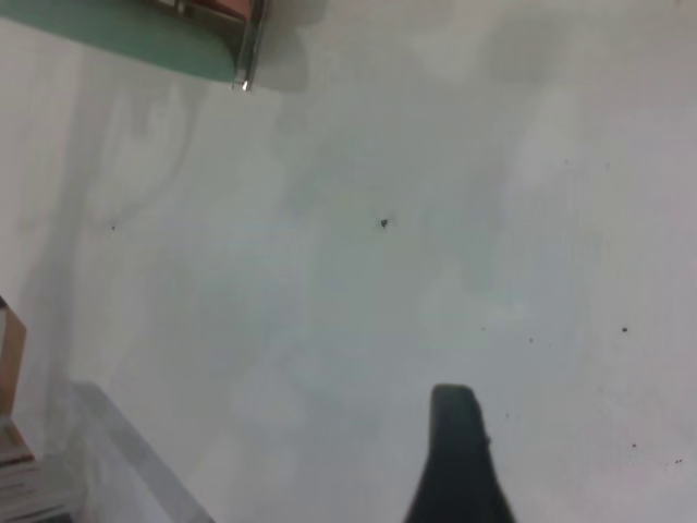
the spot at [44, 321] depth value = 64.4 centimeters
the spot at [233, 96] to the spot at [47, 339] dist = 34.7 centimeters
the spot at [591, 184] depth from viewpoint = 26.7 centimeters
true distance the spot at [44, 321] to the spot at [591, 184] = 54.7 centimeters
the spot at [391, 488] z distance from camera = 34.1 centimeters
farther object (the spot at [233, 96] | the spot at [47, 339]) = the spot at [47, 339]
